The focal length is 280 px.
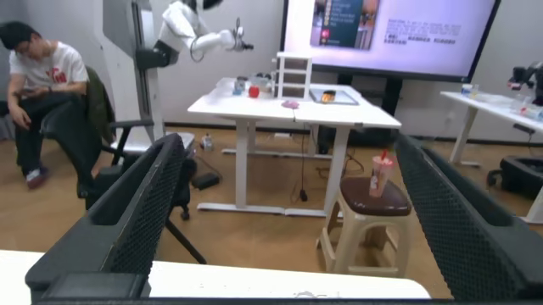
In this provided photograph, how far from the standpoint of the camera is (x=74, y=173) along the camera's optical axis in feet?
7.233

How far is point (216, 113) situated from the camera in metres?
1.505

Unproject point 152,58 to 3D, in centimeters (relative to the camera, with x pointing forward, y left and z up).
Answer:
(178.9, 76.5, 63.9)

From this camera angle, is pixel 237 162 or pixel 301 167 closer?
pixel 237 162

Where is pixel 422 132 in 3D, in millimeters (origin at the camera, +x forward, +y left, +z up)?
(3343, -1876, 282)

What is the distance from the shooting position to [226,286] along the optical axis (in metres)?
0.497

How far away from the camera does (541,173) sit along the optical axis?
6.909 ft

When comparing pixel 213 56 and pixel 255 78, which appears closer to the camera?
pixel 255 78

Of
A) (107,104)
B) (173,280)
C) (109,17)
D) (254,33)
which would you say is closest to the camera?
(173,280)

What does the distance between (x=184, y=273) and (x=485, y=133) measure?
13.124ft

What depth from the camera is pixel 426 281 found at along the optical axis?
55.37 inches

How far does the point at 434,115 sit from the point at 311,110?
2.351 meters

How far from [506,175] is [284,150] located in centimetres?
194.0

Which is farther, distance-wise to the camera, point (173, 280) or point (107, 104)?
point (107, 104)

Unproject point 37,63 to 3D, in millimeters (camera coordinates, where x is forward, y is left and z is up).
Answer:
(2029, 1727, 685)

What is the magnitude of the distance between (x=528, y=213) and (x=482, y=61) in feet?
5.355

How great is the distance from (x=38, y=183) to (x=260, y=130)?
2166mm

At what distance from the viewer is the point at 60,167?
2.286 m

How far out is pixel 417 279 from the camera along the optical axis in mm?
1419

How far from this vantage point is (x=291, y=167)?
252.9cm

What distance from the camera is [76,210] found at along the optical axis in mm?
1782

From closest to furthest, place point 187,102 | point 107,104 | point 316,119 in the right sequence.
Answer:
point 316,119, point 107,104, point 187,102

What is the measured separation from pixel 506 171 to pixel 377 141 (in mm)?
1151
